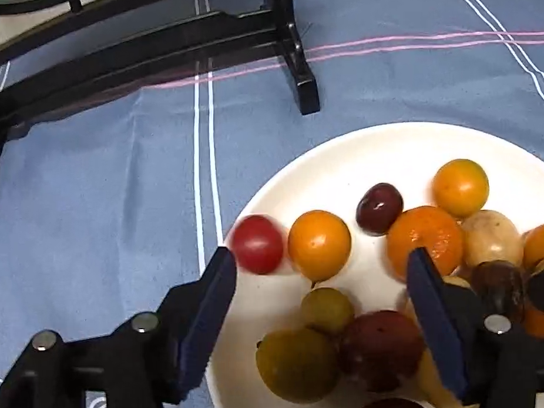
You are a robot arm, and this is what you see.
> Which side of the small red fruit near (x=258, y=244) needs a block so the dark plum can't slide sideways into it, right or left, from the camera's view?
right
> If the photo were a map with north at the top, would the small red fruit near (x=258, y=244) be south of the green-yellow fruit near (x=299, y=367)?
no
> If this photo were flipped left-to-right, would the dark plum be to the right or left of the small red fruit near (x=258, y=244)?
left
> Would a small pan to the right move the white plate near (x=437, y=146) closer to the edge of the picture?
no
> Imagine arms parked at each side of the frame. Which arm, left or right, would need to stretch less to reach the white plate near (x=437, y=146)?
right
